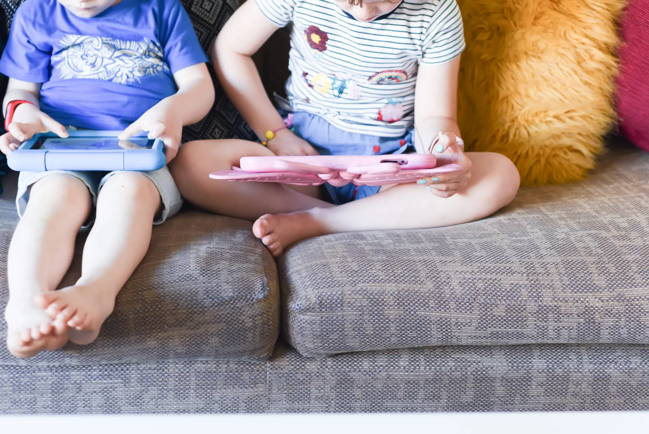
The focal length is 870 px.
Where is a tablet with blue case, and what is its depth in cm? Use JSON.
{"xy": [88, 152], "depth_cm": 104.8}
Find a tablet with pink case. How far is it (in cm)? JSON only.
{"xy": [338, 169], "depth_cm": 109.4}
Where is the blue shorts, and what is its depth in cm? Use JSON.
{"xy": [347, 147], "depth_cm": 128.9}
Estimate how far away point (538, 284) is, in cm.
103.0
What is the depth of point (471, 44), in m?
1.298
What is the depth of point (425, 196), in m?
1.175
